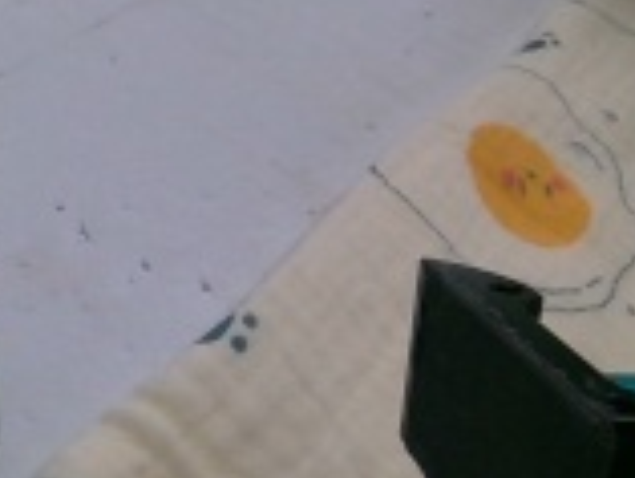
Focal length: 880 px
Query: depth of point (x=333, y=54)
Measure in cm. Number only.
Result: 28
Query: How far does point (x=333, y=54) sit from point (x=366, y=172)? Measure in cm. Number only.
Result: 5
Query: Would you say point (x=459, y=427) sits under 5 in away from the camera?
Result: Yes.
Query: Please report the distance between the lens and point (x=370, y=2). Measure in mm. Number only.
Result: 313
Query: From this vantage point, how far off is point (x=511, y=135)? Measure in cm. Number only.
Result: 27
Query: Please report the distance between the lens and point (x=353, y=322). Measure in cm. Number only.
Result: 20
